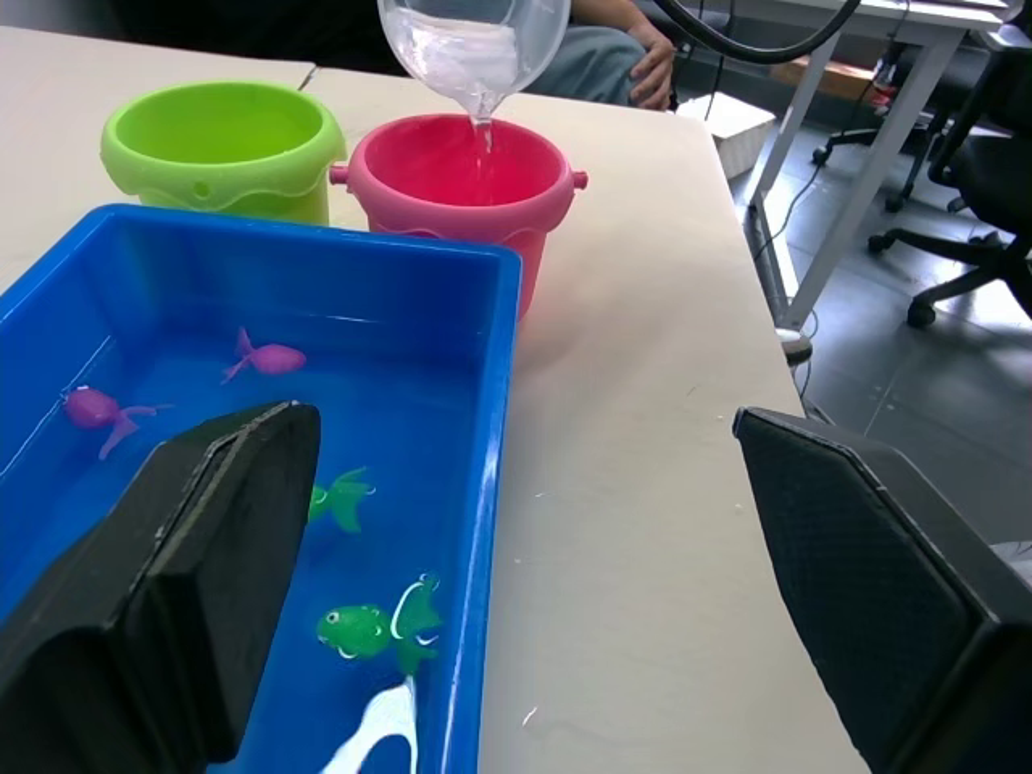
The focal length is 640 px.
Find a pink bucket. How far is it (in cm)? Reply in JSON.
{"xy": [413, 173], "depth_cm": 35.7}
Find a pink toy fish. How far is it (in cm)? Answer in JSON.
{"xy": [274, 358], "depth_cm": 31.2}
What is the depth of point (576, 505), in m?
0.282
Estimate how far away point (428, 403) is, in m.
0.310
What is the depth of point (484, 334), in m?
0.312
